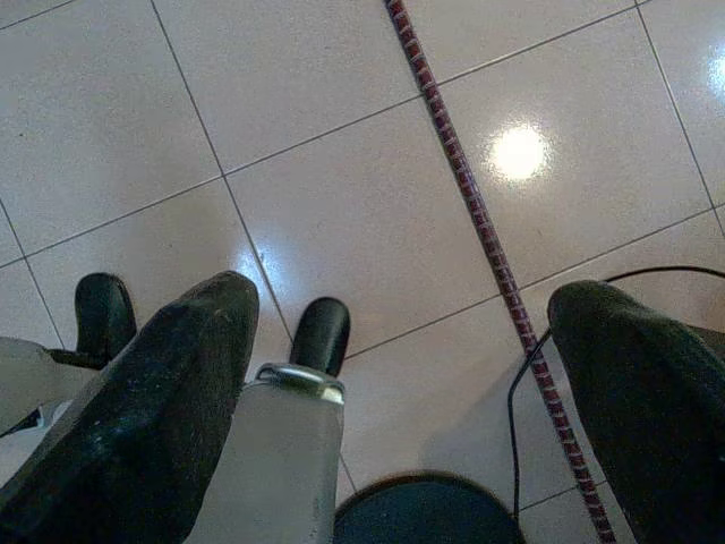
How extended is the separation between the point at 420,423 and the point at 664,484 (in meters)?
0.607

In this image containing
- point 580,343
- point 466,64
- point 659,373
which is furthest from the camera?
point 466,64

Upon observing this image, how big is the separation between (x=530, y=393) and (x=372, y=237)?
31.1 centimetres

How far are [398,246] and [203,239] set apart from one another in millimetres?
270

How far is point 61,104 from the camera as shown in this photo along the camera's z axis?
0.619m

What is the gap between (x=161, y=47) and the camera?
0.618 meters

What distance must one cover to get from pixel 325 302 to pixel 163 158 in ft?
0.976

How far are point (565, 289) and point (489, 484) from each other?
0.634m

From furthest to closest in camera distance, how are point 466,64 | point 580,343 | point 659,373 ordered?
point 466,64
point 580,343
point 659,373

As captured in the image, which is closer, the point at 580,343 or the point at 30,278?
the point at 580,343

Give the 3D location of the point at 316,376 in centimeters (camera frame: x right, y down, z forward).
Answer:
(-3.1, 7.8, 32.5)

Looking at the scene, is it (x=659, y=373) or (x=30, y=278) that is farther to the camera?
(x=30, y=278)

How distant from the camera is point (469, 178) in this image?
2.029 ft

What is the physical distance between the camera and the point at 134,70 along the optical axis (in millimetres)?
619

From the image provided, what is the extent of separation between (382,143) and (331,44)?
5.93 inches

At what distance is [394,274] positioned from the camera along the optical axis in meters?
0.637

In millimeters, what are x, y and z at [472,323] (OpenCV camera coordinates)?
(158, 80, 639)

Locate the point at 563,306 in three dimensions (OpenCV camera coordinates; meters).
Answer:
(0.043, 0.008, 0.097)

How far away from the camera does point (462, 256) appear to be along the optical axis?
63.6 centimetres

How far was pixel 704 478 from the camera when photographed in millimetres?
60

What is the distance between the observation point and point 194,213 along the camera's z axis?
62.8 cm

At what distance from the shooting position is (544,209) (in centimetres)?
63.3

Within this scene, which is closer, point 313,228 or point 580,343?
point 580,343
